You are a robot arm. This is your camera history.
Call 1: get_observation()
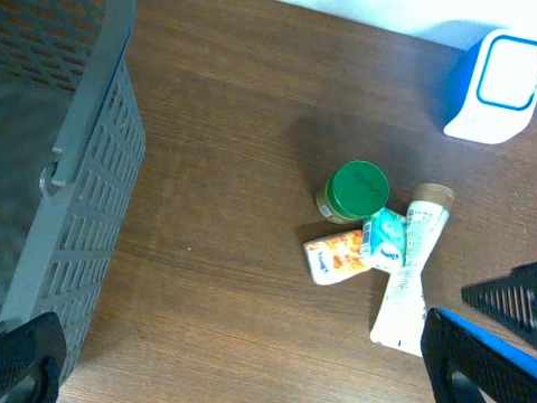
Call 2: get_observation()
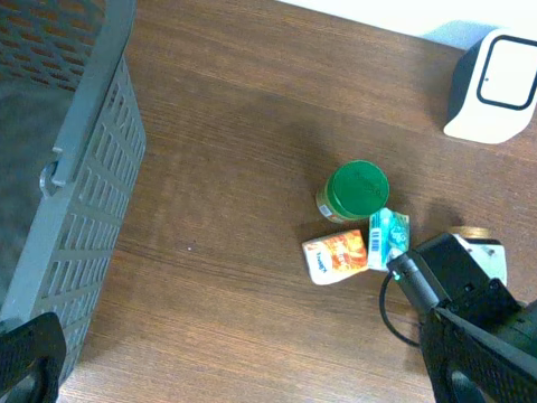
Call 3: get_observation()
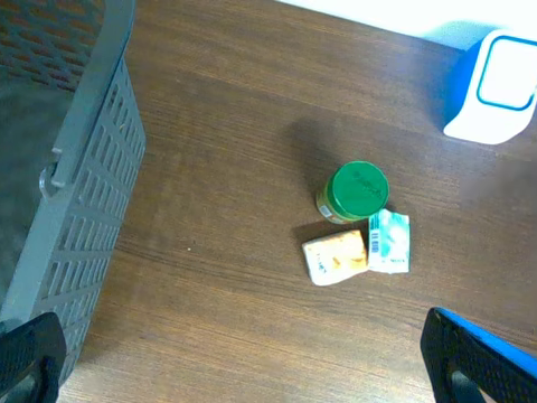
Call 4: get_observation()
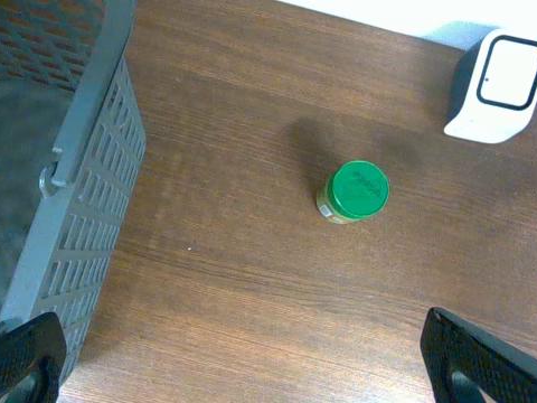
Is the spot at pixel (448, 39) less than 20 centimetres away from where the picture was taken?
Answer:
no
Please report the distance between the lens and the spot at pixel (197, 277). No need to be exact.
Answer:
~47 centimetres
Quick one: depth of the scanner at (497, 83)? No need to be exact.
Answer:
~48 centimetres
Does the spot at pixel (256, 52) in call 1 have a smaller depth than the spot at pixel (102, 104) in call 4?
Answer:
no
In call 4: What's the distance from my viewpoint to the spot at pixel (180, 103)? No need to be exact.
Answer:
~51 centimetres
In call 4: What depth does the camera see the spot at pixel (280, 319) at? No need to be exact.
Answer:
~48 centimetres
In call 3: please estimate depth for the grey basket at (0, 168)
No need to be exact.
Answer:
~45 centimetres
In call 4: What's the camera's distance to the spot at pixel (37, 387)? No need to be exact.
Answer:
~8 centimetres
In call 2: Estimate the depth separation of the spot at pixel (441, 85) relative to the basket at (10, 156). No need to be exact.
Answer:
~10 centimetres
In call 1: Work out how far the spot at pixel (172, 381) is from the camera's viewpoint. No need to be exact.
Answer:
~45 centimetres
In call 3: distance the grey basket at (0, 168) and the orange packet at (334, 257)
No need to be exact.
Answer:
~45 centimetres
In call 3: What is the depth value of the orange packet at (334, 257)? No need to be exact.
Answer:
~47 centimetres
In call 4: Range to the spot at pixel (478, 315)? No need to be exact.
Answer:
~51 centimetres
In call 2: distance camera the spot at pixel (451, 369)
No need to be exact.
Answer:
~8 centimetres
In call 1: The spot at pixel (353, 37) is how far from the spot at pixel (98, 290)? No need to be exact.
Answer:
~51 centimetres
